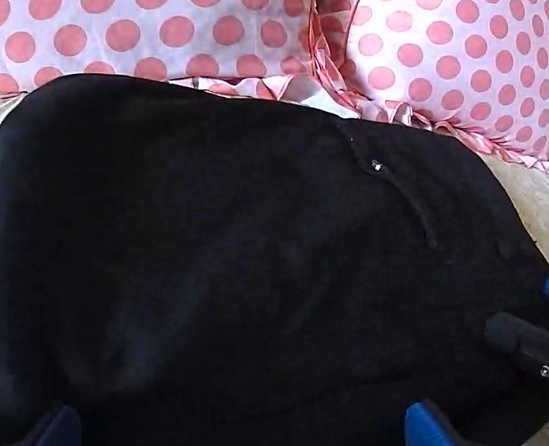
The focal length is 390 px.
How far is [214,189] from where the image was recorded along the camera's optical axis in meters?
0.172

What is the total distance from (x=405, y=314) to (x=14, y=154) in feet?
0.585

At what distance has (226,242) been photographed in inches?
5.99

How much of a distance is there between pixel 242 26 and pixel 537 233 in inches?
12.69

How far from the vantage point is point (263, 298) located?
137 mm

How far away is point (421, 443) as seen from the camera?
9.3cm

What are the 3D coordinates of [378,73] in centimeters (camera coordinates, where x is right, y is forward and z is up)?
(11.3, 39.4, 16.5)

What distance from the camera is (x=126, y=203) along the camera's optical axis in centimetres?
15.1

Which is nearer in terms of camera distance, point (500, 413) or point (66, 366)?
point (66, 366)

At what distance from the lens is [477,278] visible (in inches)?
6.94

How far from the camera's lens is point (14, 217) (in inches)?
4.84

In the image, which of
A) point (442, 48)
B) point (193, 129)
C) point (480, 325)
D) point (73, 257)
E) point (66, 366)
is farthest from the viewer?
point (442, 48)

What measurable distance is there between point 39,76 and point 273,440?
332mm

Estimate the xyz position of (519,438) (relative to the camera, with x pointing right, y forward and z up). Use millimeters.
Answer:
(107, 123, -84)

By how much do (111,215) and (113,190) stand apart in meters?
0.014

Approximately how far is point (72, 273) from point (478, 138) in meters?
0.474

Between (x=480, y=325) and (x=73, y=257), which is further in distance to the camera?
(x=480, y=325)

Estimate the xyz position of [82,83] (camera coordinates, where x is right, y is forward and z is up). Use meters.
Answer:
(-0.102, 0.188, 0.081)

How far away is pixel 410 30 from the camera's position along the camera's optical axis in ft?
1.213

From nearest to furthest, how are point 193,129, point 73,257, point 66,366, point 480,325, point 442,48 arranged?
1. point 66,366
2. point 73,257
3. point 480,325
4. point 193,129
5. point 442,48

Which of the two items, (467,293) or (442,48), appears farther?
(442,48)

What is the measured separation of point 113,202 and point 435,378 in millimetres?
145

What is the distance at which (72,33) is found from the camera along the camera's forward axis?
0.888 feet
